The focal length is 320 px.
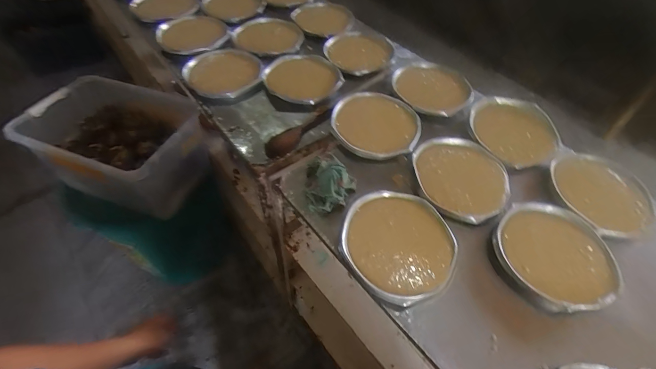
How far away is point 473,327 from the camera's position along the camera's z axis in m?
0.516

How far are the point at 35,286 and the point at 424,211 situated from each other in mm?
1825

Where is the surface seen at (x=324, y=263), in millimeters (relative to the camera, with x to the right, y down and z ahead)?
(-8, 199, 815)

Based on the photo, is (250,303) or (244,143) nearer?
(244,143)

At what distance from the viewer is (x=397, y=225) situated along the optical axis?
576mm

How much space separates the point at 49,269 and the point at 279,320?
1142 mm

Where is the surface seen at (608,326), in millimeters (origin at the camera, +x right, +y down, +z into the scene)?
(460, 234, 531)

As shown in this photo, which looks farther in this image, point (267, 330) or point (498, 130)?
point (267, 330)

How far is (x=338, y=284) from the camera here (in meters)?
0.778

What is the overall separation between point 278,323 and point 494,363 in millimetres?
990

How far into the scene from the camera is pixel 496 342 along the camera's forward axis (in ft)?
1.664

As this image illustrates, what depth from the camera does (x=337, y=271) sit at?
0.799 metres

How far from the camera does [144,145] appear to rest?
3.159 ft

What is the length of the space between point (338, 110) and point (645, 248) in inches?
25.87

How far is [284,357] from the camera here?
4.095 feet

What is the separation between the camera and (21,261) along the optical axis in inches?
60.24

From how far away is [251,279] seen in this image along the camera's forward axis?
1.399 m

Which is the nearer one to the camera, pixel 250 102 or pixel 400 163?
pixel 400 163

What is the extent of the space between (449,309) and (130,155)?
3.078 feet

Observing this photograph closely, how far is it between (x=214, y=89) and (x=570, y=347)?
0.950m

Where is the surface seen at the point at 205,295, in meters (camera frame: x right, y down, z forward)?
(-0.516, 0.469, 1.361)
